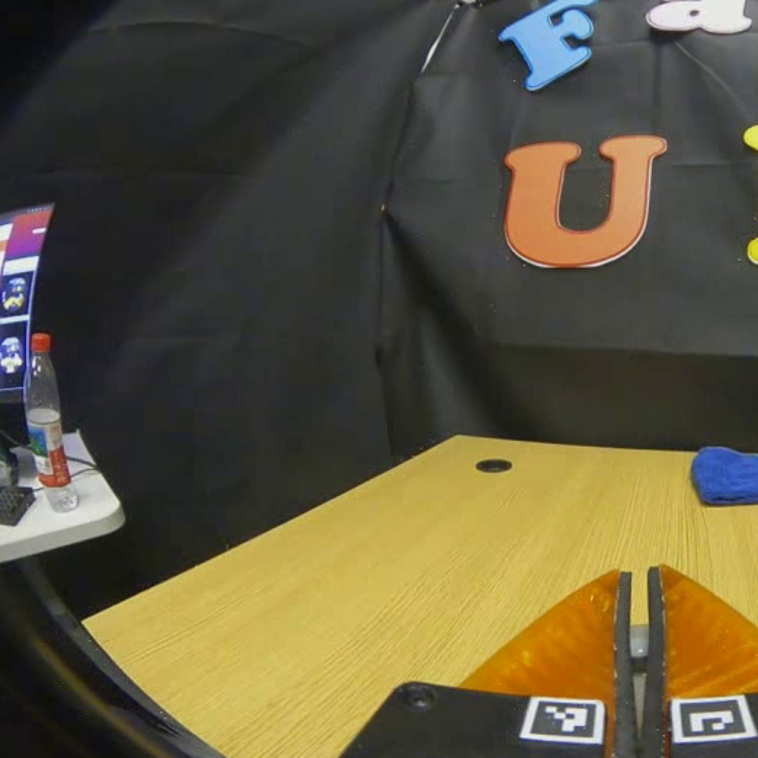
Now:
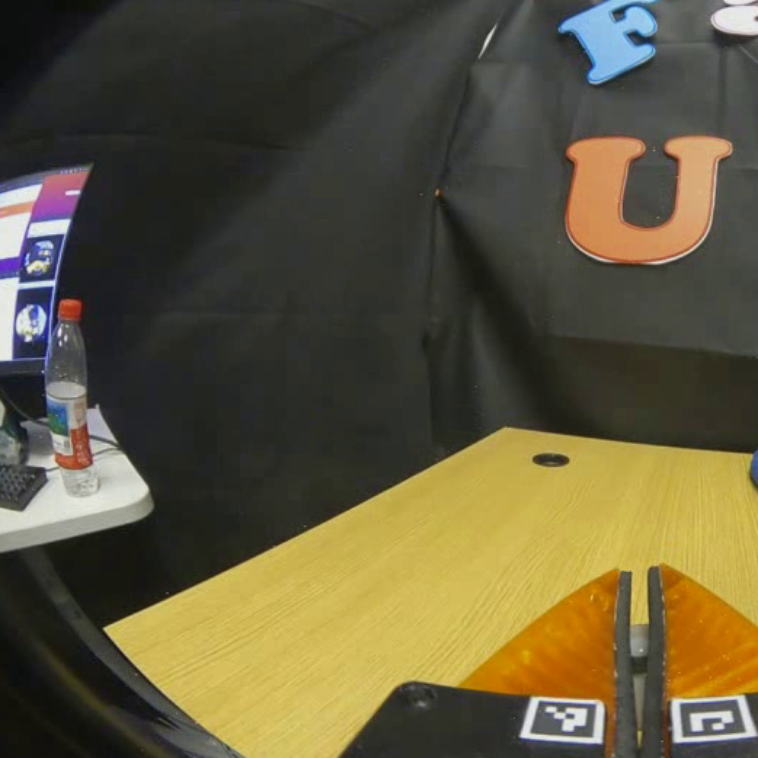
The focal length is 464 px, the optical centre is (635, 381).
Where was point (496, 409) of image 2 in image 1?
[450, 417]
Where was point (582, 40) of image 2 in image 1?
[521, 46]
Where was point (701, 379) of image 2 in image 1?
[643, 378]
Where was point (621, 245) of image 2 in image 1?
[560, 249]
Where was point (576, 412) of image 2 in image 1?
[524, 417]
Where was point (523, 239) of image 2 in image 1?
[465, 249]
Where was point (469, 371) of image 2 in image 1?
[421, 382]
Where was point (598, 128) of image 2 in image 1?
[536, 134]
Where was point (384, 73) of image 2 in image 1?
[328, 93]
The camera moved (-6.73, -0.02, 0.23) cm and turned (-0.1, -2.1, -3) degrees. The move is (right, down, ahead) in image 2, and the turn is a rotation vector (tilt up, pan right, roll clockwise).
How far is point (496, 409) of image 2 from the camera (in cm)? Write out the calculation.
In image 1: (450, 417)
Lens distortion: too large to triangulate
Depth by eye: about 86.3 cm
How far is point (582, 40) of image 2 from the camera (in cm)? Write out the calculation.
In image 1: (521, 46)
Lens distortion: too large to triangulate
Depth by eye: about 77.6 cm
